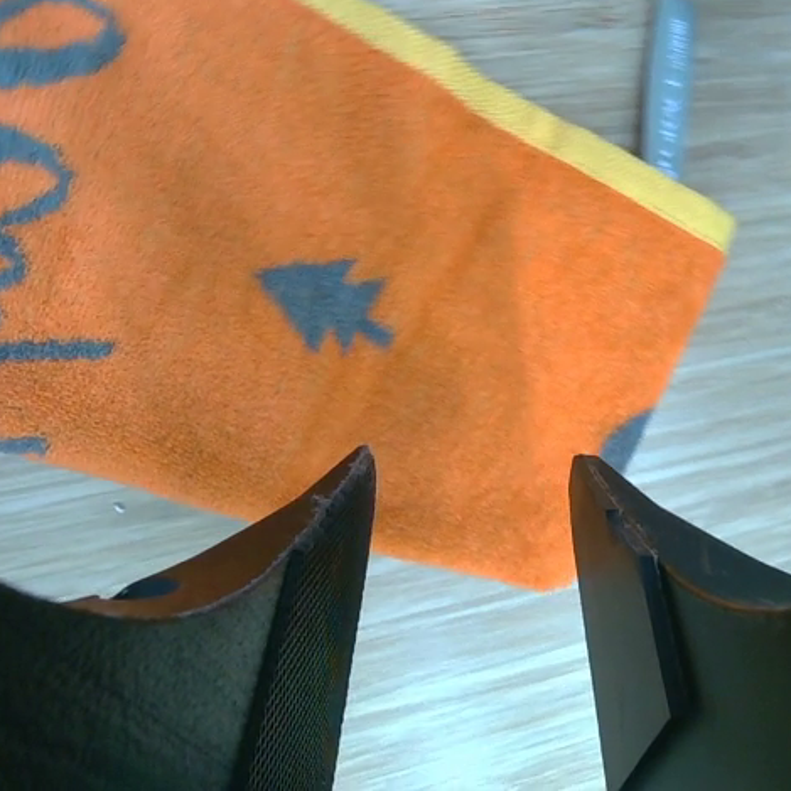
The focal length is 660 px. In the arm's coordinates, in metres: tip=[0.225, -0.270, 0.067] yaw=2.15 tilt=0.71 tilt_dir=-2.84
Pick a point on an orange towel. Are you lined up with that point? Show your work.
Orange towel: at (263, 242)
Spot straight below the gripper: (443, 424)
Offset right in the image ≈ -0.047 m
Offset up in the image ≈ 0.051 m
Image right, in the arm's axes = (cos(yaw), sin(yaw)) = (cos(2.15), sin(2.15)) = (-0.547, 0.837)
Image up, in the arm's axes = (-sin(yaw), cos(yaw)) = (-0.837, -0.547)
Move = offset right * image right + offset up * image up = -0.047 * (-0.547, 0.837) + 0.051 * (-0.837, -0.547) = (-0.017, -0.067) m
Goal = tip + move = (0.225, -0.270) + (-0.017, -0.067) = (0.208, -0.337) m
Length of the move = sqrt((-0.017)^2 + (-0.067)^2) = 0.069 m
Lined up (within 0.02 m)? 0.069 >= 0.02, so no
